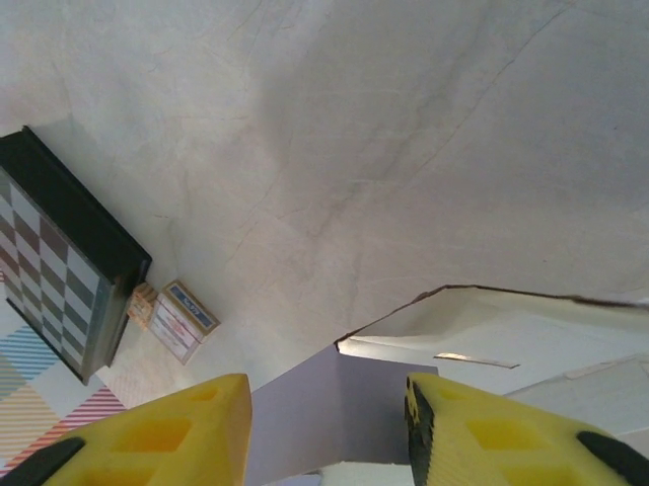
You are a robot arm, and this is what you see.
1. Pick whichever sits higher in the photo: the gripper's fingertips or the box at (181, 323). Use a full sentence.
In the photo, the box at (181, 323) appears higher than the gripper's fingertips.
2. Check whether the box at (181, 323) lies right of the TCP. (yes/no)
No.
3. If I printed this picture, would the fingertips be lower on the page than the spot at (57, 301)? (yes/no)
Yes.
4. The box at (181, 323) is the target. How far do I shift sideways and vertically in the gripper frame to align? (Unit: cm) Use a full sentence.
Aligning the claw with the box at (181, 323) in the tool frame takes 12.9 cm to the left and 15.2 cm down.
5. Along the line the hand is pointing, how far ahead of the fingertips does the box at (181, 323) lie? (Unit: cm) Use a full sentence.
The approach depth from the fingertips to the box at (181, 323) is about 22.5 cm.
